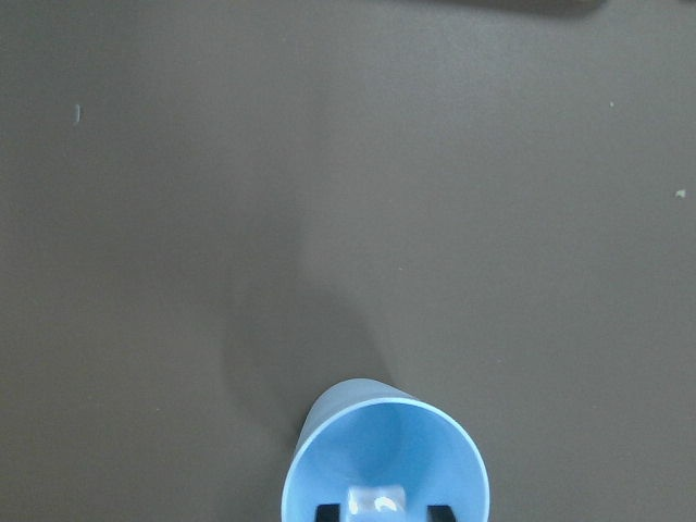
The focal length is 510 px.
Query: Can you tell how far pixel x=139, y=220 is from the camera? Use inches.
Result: 10.1
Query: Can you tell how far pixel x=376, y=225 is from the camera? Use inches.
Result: 10.6
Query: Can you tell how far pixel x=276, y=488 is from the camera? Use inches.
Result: 10.3
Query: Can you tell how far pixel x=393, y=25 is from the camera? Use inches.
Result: 10.7
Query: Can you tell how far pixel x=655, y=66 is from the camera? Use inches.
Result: 11.3
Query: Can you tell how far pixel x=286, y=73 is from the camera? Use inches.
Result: 10.5
